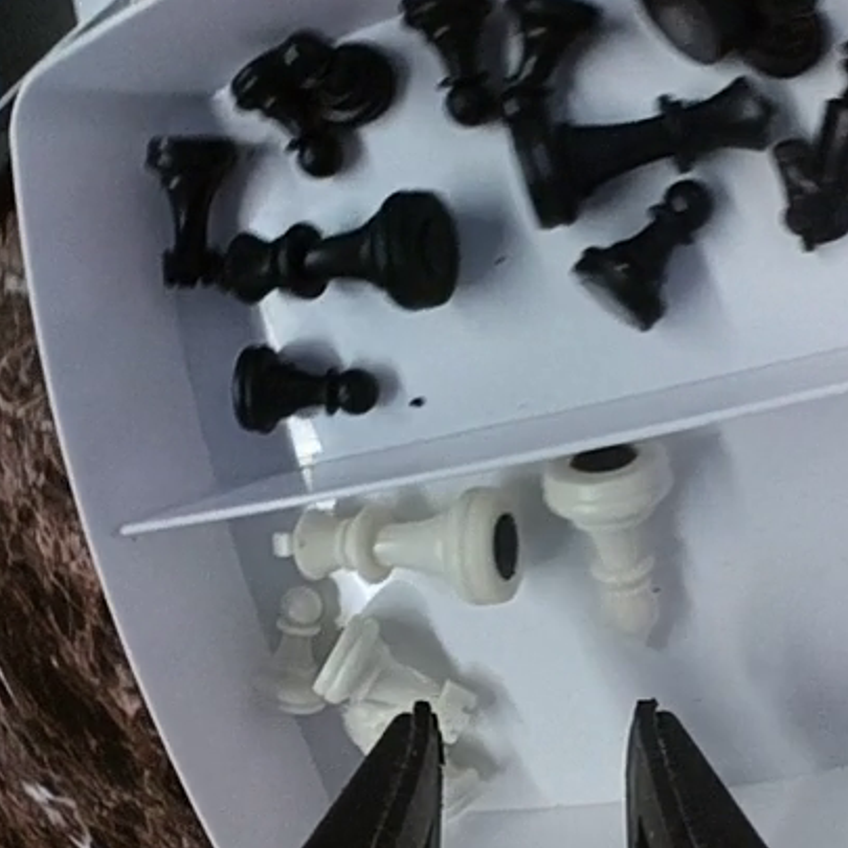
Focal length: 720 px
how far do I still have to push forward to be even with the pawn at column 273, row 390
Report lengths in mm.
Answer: around 43 mm
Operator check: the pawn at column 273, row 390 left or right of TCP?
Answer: left
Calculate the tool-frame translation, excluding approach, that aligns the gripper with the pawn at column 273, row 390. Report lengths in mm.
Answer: 45 mm left; 35 mm up
